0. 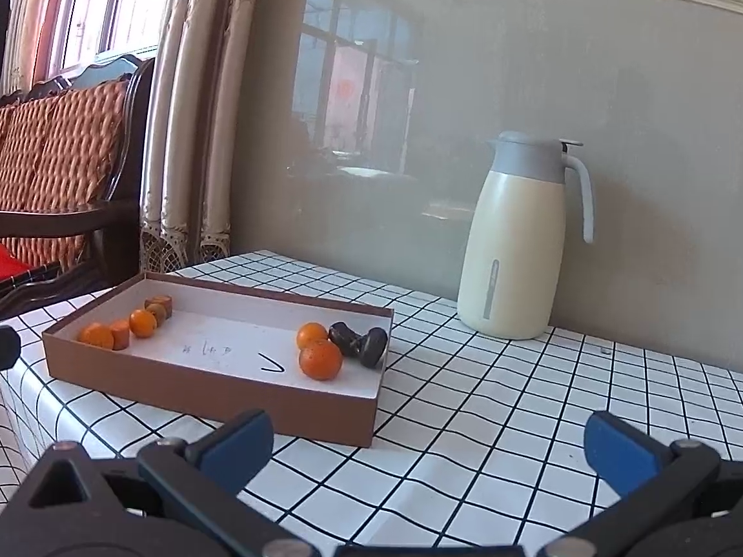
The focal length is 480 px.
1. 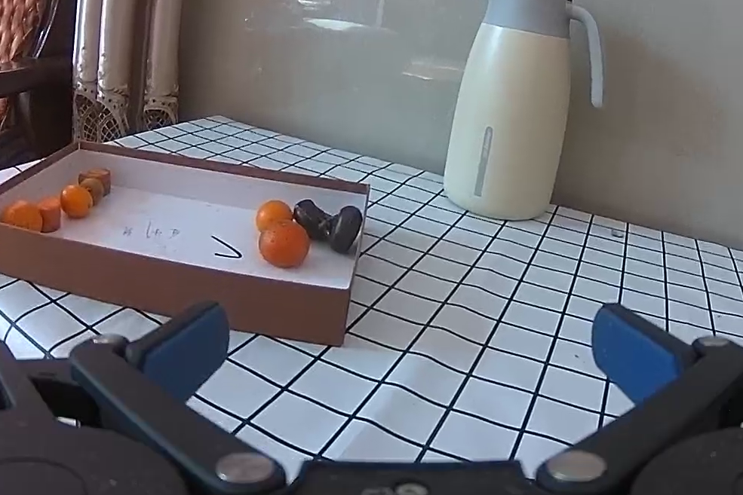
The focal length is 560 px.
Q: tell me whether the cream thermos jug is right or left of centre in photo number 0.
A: Right.
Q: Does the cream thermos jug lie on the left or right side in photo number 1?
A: Right.
